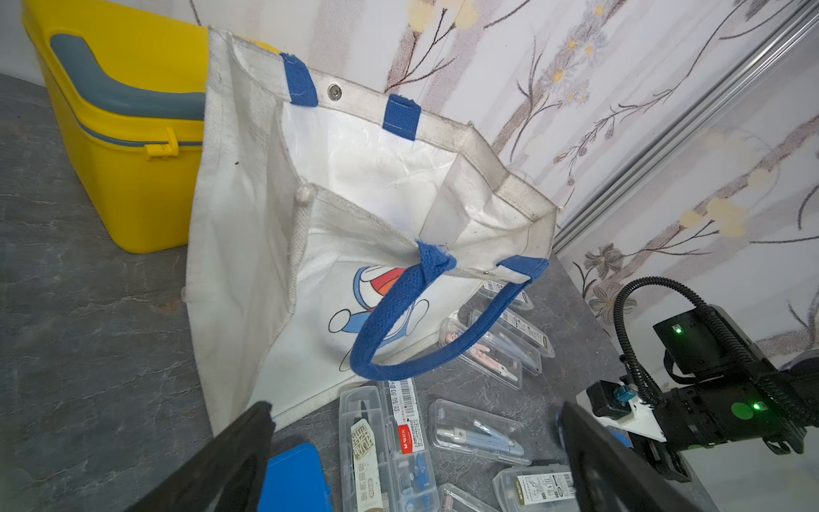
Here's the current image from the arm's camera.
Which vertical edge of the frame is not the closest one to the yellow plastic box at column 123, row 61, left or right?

right

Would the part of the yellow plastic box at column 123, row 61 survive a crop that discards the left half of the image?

no

